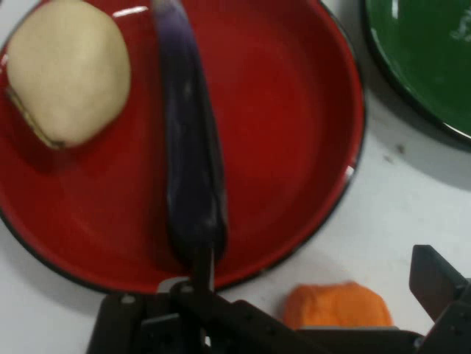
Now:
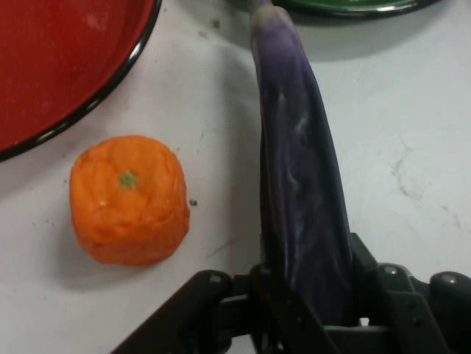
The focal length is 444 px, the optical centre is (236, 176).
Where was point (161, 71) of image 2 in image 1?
[349, 192]
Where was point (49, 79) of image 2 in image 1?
[249, 193]
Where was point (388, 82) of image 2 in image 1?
out of view
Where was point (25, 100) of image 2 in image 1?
[228, 212]
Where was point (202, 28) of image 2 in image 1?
[387, 152]
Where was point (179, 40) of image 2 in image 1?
[366, 163]
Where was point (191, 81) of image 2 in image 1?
[377, 205]
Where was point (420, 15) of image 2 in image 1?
out of view
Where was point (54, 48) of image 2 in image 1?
[253, 163]
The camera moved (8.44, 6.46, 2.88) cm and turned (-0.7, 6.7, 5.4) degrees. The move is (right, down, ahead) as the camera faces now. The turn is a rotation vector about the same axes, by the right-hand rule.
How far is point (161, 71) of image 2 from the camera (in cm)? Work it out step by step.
Same point in image 1: (349, 192)
Lens distortion: small
Without the rotation = (349, 192) rotated by (0.7, -6.7, -5.4) degrees = (296, 178)
Shift in x = 296 − 161 = 135 px
Pixels from centre = 296 − 236 = 60 px
Depth = (focal length × move right − pixels from centre × move ahead) / shift = (444 × 8.44 − 60 × 2.88) / 135 = (3747.36 − 172.8) / 135 = 3574.56 / 135 = 26.5 cm
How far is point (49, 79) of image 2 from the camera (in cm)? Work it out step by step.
Same point in image 1: (249, 193)
Lens distortion: small
Without the rotation = (249, 193) rotated by (0.7, -6.7, -5.4) degrees = (198, 189)
Shift in x = 198 − 49 = 149 px
Pixels from centre = 198 − 236 = -38 px
Depth = (focal length × move right − pixels from centre × move ahead) / shift = (444 × 8.44 − (-38) × 2.88) / 149 = (3747.36 − (-109.44)) / 149 = 3856.8 / 149 = 25.9 cm
